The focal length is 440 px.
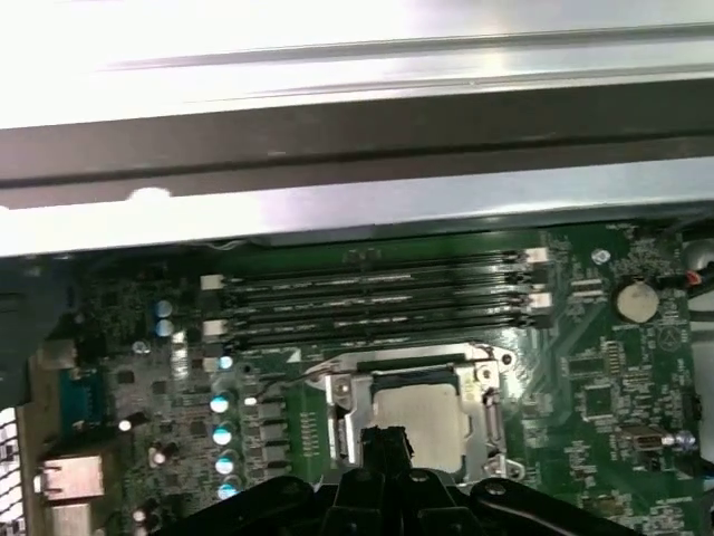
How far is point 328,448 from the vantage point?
0.700ft

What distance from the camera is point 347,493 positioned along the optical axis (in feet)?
0.329

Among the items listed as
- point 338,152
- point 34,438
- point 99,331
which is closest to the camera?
point 338,152

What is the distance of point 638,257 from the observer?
0.220 metres

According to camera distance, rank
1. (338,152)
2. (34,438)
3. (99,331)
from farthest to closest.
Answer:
(99,331)
(34,438)
(338,152)

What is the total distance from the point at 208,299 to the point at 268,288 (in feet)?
0.092

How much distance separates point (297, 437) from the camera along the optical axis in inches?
8.39

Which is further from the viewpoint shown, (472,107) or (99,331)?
(99,331)

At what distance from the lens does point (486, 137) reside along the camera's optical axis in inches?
2.57

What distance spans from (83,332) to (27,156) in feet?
0.523

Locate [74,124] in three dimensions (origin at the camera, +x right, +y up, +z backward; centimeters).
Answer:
(-4.1, 2.1, -6.3)

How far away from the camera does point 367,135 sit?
0.212ft

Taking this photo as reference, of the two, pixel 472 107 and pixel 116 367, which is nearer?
pixel 472 107

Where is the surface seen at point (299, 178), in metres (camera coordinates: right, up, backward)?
(-0.008, 0.014, -0.065)

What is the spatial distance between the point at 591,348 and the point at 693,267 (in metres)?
0.078

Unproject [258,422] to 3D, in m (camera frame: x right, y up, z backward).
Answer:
(-0.046, -0.072, -0.211)

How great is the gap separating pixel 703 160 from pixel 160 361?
0.704ft

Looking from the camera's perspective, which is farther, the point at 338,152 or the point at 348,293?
the point at 348,293

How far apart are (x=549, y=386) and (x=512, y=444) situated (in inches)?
1.33

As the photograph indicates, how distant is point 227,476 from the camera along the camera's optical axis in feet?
0.691

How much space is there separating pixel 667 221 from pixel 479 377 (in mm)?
123

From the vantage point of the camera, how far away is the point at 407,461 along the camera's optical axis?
0.124 meters

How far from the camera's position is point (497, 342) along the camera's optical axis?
0.217m
